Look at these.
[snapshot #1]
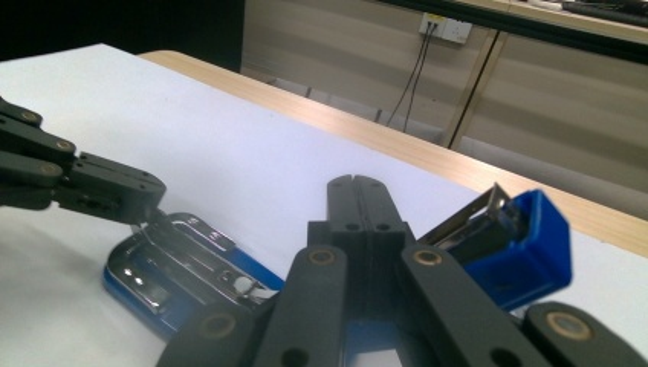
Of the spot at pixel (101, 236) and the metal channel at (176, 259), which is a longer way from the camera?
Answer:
spot at pixel (101, 236)
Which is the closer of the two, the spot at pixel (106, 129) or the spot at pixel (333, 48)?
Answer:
spot at pixel (106, 129)
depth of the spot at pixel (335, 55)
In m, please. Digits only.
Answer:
1.387
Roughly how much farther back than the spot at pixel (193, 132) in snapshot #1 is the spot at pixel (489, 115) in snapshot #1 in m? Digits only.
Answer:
0.986
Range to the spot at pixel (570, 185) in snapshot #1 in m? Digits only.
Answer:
1.269
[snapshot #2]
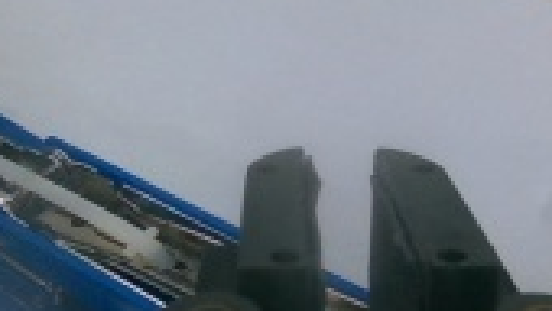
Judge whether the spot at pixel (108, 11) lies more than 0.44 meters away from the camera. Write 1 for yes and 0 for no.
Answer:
0
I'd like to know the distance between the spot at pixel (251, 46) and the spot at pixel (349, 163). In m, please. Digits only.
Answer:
0.068
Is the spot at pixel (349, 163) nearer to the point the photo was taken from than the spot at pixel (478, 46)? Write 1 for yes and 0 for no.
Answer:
1
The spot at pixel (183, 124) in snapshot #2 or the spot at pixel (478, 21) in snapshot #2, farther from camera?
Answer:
spot at pixel (478, 21) in snapshot #2
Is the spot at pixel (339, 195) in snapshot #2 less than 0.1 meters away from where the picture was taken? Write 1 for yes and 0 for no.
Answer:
0
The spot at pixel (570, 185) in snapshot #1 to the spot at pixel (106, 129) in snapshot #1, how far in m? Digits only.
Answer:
1.507
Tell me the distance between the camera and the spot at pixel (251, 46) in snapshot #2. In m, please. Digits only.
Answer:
0.247
